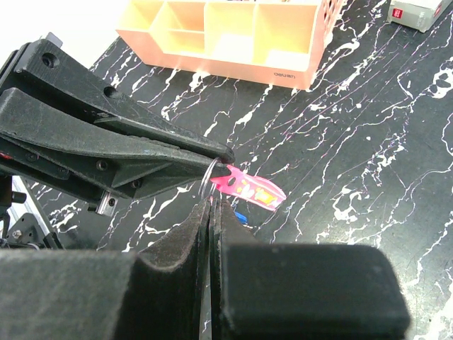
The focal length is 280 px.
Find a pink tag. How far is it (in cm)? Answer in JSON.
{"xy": [250, 190], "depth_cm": 18.2}
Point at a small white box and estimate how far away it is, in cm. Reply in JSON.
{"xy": [417, 11], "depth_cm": 35.4}
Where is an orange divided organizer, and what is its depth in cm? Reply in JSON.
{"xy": [226, 35], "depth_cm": 44.9}
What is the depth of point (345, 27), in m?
0.412
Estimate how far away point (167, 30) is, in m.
0.446
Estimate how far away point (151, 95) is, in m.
0.501
